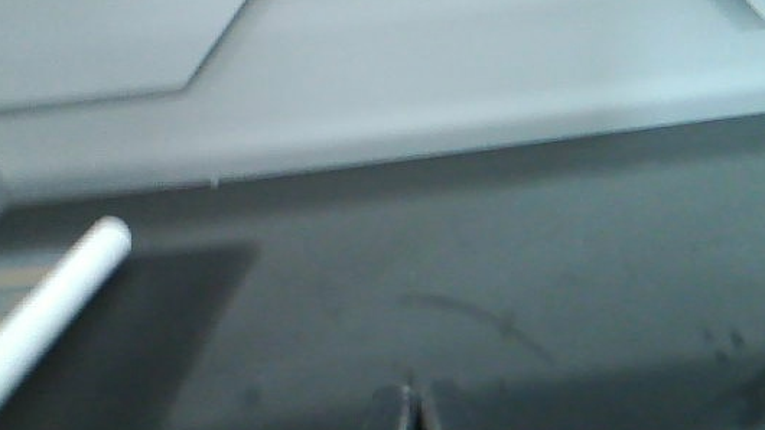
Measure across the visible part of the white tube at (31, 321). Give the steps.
Real size ≈ 3.5 cm
Endpoints: (15, 308), (53, 339)
Apparent size = √((53 − 15)² + (339 − 308)²) = 49 px
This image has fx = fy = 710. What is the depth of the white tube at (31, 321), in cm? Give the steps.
Depth = focal length × real size ÷ apparent size = 710 × 3.5 ÷ 49 = 50.7 cm
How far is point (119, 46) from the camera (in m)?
0.857
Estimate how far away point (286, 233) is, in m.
0.745
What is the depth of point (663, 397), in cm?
43.0
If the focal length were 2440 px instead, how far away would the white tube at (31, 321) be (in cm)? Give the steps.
Depth = focal length × real size ÷ apparent size = 2440 × 3.5 ÷ 49 = 174.3 cm
